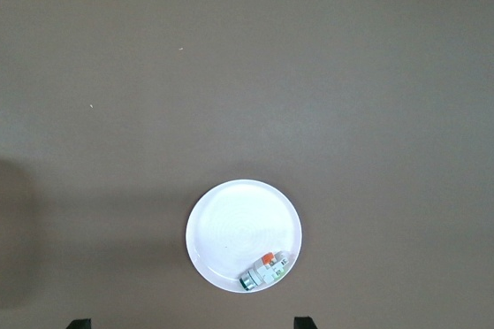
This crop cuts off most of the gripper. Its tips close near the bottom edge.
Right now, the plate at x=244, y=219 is 16 inches from the gripper tips.
